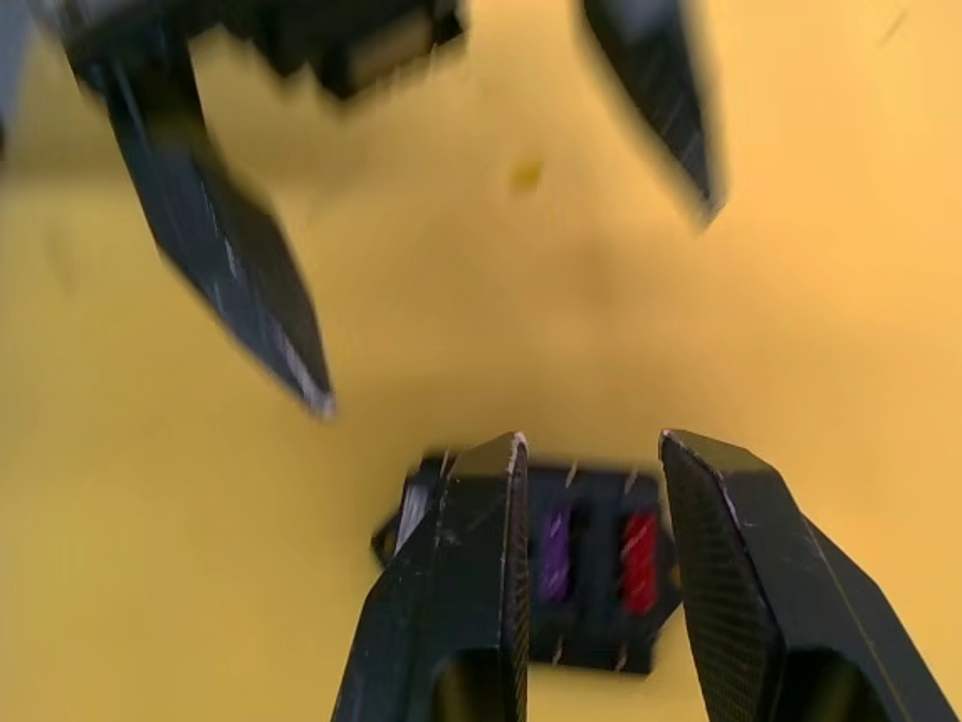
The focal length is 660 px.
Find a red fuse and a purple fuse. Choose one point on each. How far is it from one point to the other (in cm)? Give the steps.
Red fuse: pixel (640, 536), depth ≈ 17.2 cm
Purple fuse: pixel (558, 536), depth ≈ 17.3 cm
Difference in the image plane ≈ 2.2 cm
Depth difference = 17.3 − 17.2 = 0.1 cm
Distance = √(difference in the image plane² + depth difference²) = √(2.2² + 0.1²) = 2.2 cm
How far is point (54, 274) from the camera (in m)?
0.229
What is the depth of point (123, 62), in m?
0.120
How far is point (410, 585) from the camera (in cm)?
6.5
